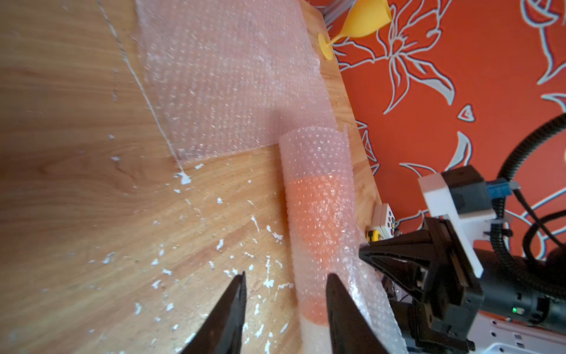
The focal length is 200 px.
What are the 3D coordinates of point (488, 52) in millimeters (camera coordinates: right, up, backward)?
(495, 271, -479)

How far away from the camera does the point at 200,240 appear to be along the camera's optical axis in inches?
8.01

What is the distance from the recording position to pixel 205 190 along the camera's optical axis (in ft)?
0.718

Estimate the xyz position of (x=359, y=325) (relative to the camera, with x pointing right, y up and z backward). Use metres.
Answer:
(0.024, -0.047, -0.065)

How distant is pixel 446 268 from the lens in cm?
19.9

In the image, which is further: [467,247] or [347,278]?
[347,278]

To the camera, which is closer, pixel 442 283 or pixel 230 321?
pixel 230 321

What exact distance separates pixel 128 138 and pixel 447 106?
713mm

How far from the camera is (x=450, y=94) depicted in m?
0.540

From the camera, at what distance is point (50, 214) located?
0.136 meters

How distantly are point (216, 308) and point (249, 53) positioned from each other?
1.115 ft

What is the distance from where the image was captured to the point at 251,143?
284mm

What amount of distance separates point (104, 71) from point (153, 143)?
0.227 ft

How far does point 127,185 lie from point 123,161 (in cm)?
2.0

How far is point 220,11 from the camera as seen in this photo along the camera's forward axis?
297 millimetres

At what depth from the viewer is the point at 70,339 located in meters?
0.131

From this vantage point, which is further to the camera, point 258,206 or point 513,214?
point 513,214

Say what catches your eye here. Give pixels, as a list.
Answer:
- orange wine glass (318,220)
